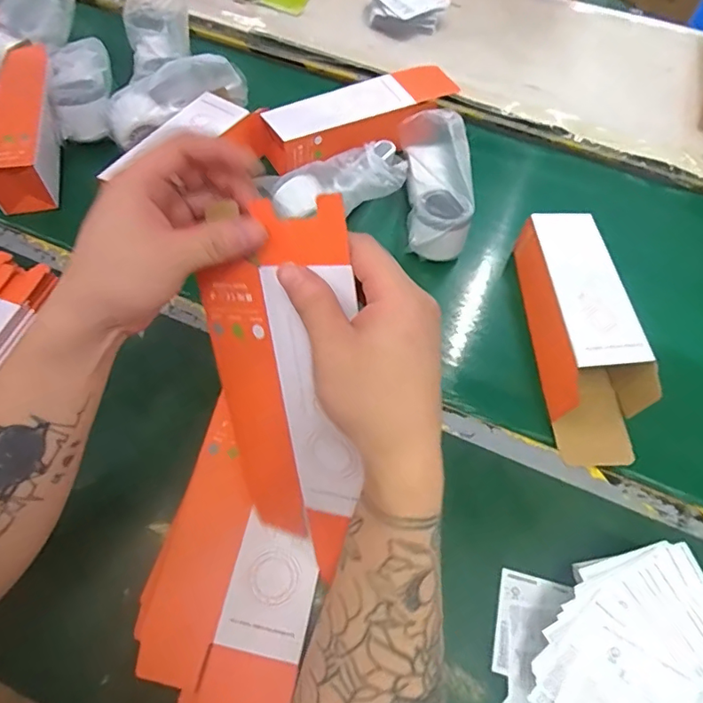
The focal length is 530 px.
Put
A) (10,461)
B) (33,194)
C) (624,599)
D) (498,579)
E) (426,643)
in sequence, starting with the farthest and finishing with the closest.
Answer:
(33,194) → (498,579) → (624,599) → (10,461) → (426,643)

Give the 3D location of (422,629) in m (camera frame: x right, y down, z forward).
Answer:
(0.035, 0.139, 0.269)

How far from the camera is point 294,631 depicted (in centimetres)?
37.9

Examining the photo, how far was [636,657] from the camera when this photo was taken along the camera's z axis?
1.145 ft

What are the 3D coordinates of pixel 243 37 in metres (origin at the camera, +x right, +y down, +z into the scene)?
(-0.148, -0.431, 0.707)

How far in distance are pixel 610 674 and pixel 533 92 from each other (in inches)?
26.48

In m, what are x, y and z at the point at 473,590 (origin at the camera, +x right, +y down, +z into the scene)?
(0.094, 0.185, 0.414)

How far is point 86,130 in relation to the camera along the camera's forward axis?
574 mm

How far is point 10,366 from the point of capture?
299 mm

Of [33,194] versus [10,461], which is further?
[33,194]

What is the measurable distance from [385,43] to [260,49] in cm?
17.9

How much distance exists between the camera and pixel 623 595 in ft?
1.200

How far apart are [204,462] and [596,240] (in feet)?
1.391

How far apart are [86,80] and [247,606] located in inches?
22.37

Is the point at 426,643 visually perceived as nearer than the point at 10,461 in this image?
Yes

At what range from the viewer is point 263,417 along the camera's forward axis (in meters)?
0.356

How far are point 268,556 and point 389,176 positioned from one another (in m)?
0.383

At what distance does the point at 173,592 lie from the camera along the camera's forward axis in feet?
1.285

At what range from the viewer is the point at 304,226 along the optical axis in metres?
0.294

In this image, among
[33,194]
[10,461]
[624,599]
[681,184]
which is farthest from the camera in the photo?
[681,184]

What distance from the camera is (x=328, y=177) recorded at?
0.541 meters

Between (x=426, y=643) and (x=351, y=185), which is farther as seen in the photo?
(x=351, y=185)

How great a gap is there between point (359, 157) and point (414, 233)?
0.406 ft
